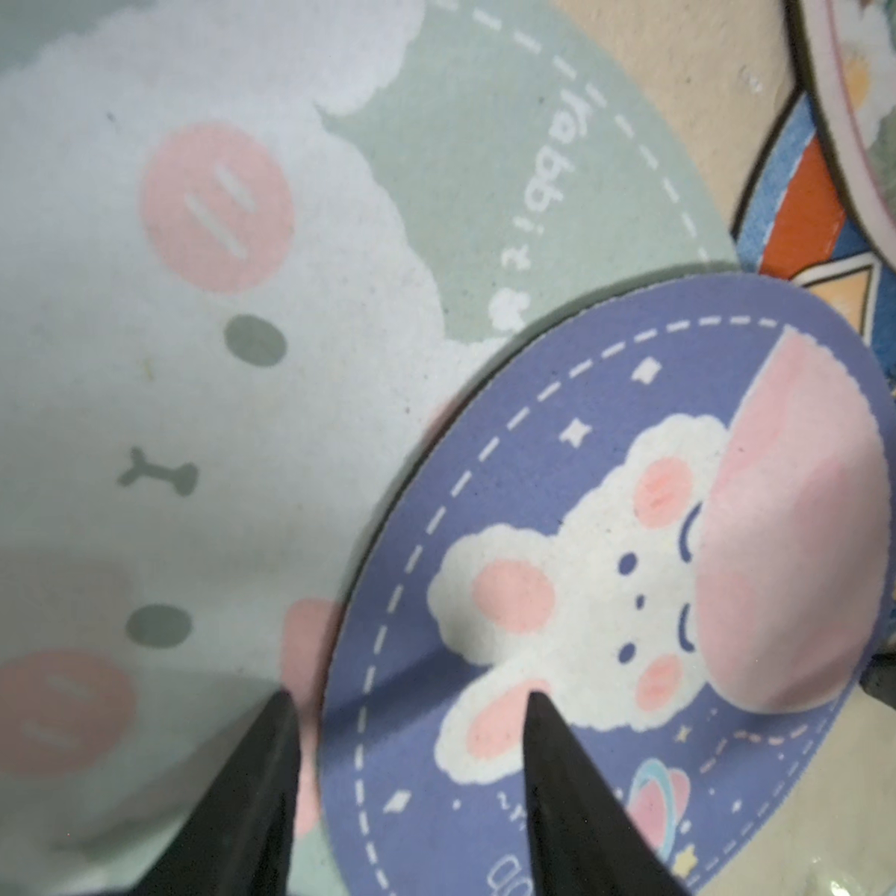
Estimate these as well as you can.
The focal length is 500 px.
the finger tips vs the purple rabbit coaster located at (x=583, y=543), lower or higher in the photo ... lower
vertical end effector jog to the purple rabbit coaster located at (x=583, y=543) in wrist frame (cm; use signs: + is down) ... -2
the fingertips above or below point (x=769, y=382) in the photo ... below
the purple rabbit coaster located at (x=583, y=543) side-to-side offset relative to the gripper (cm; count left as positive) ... -3
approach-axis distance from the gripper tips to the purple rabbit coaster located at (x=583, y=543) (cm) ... 3
